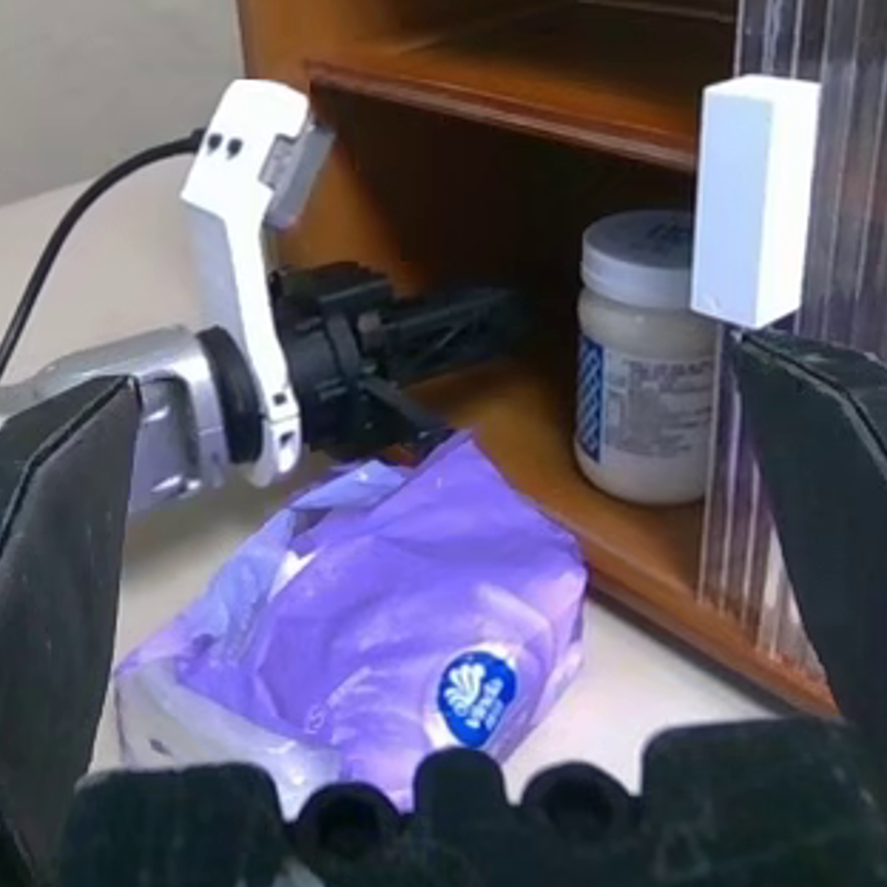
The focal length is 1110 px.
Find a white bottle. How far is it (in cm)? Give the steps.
Location: (646, 348)
Edge pixels: (646, 211), (646, 504)
Apparent size = 504 - 211 = 293 px
Actual size ≈ 10.2 cm
Distance from the camera = focal length · actual size / apparent size = 1110 · 10.2 / 293 = 38.6 cm
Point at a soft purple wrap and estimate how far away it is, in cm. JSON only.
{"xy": [396, 621], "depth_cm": 28.9}
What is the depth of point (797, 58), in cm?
25.8
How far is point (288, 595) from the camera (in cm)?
28.6
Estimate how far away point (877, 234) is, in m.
0.267
